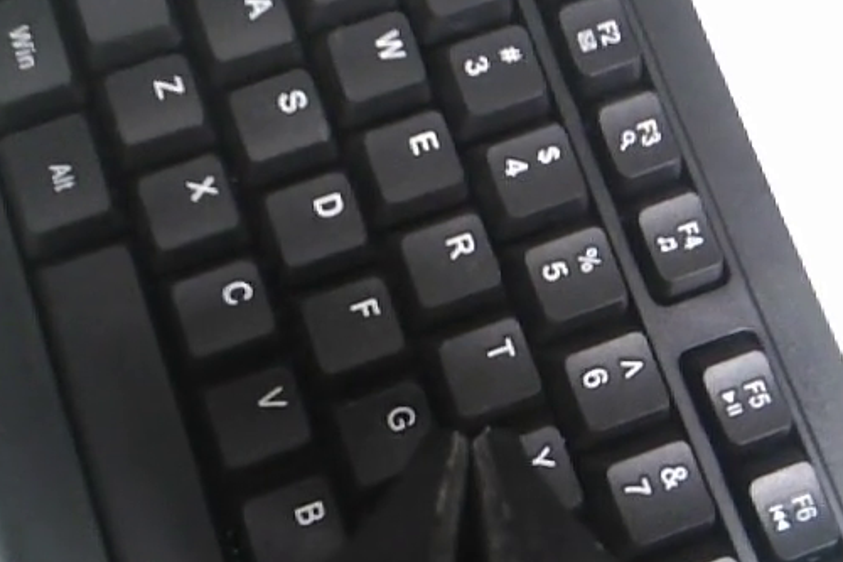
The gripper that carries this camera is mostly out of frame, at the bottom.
Input: Shift the hand to face the keyboard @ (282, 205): how much over and up or down?
Output: 0.031 m left; 0.040 m up
Input: How much approach distance remains between the fingertips and the keyboard?
Output: approximately 0.036 m
